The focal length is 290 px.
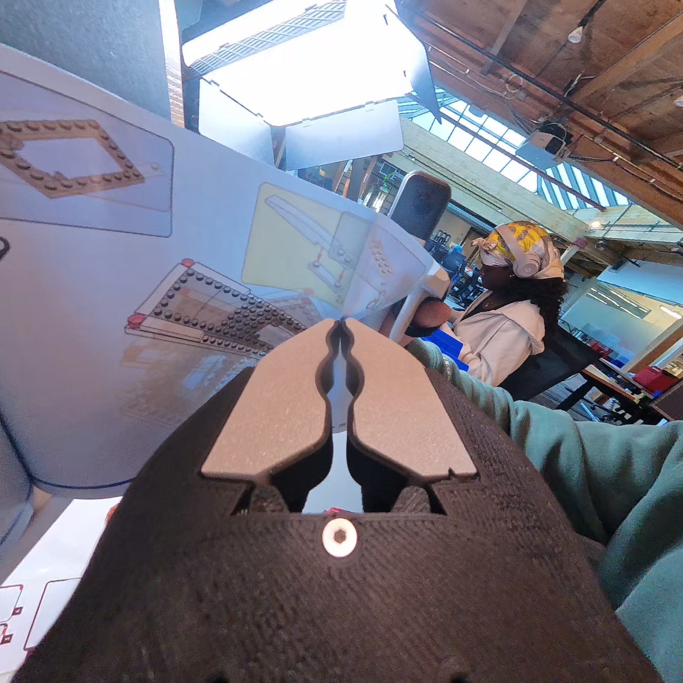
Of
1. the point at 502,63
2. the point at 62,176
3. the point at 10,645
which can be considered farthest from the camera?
the point at 502,63

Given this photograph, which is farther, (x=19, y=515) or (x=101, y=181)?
(x=19, y=515)

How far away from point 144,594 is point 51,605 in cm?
24.1

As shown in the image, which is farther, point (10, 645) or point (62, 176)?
point (10, 645)

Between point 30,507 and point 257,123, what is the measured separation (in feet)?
1.98

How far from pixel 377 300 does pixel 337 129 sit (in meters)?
0.51

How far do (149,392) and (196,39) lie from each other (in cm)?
47.7

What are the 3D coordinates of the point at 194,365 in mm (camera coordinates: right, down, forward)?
(-61, 10, 118)

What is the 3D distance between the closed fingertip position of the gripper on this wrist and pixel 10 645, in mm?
259

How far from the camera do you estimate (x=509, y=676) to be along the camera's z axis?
37mm

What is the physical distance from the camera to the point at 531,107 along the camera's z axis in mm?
4076

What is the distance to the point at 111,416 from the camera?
0.11 m

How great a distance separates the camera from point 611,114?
3772 millimetres

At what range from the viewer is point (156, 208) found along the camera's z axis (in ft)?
0.29

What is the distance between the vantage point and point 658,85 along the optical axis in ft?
10.02

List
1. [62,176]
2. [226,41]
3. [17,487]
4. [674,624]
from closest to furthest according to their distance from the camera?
1. [62,176]
2. [17,487]
3. [674,624]
4. [226,41]

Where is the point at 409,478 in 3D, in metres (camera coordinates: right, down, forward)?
(0.015, 0.031, 0.064)

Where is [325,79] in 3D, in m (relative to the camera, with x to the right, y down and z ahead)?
(-0.023, -0.380, 0.415)

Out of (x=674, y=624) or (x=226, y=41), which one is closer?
(x=674, y=624)

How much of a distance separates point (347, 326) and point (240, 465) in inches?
2.66

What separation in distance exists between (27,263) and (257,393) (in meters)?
0.07

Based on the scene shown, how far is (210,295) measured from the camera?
108 mm

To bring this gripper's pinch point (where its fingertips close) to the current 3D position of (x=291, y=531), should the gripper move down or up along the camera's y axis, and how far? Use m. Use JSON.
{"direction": "down", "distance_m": 0.042}

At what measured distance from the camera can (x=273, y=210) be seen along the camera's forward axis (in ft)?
0.35

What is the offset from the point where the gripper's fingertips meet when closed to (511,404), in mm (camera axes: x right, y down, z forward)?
(240, 98, 260)

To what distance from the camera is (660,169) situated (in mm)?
4021

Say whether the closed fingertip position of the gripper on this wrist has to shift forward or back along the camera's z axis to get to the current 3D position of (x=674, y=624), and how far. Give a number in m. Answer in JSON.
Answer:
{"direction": "forward", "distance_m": 0.135}
